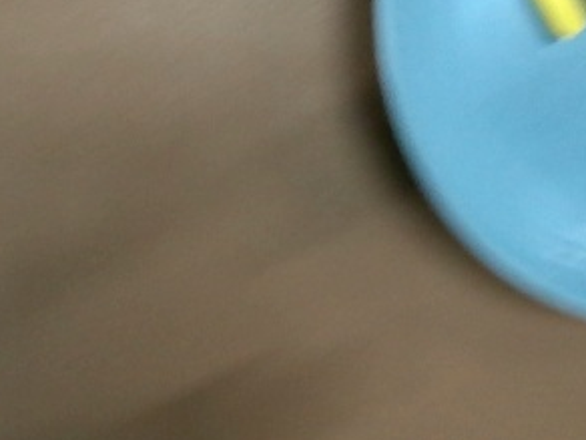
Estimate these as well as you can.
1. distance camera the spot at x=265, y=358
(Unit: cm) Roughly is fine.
26 cm
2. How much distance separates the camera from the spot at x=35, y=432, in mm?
251 mm
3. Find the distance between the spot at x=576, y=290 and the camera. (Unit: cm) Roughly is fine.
24 cm
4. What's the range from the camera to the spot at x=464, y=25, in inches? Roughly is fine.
9 in
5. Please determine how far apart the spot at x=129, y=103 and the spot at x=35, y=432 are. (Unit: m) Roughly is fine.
0.11 m
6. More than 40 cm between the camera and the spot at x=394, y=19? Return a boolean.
false
